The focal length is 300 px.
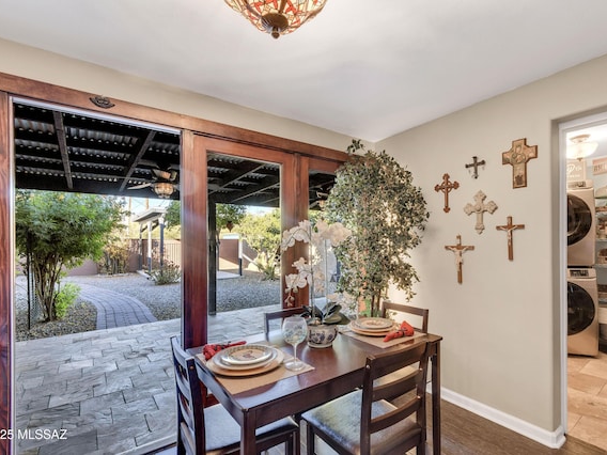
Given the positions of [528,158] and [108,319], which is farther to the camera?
[108,319]

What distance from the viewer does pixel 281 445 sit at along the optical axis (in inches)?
83.0

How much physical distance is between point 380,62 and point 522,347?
227 cm

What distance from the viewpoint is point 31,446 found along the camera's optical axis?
2.14 metres

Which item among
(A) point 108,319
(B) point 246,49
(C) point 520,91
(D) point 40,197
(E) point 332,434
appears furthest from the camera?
(A) point 108,319

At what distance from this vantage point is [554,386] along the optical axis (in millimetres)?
1981

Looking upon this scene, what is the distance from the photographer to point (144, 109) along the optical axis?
83.1 inches

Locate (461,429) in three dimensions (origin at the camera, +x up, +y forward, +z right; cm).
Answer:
(-152, 217, 119)

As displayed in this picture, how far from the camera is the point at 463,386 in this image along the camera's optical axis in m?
2.49

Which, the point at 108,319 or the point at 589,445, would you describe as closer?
the point at 589,445

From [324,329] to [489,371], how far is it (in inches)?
62.0

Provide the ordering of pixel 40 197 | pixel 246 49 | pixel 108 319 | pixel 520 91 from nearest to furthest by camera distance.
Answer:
pixel 246 49, pixel 520 91, pixel 40 197, pixel 108 319

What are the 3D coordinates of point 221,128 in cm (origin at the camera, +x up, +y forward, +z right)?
(79, 241, -65)

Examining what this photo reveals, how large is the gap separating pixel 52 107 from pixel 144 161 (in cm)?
139

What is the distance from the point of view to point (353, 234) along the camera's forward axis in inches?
102

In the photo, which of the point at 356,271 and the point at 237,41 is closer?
the point at 237,41

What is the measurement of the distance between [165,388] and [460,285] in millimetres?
2956

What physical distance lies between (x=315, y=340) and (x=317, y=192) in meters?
1.69

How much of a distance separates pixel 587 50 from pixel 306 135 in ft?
6.83

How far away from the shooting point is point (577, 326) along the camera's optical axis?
343 cm

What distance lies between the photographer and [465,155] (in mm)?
2525

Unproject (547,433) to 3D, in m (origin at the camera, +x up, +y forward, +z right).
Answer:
(-1.42, 1.97, 1.69)

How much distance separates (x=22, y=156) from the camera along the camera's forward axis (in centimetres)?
317
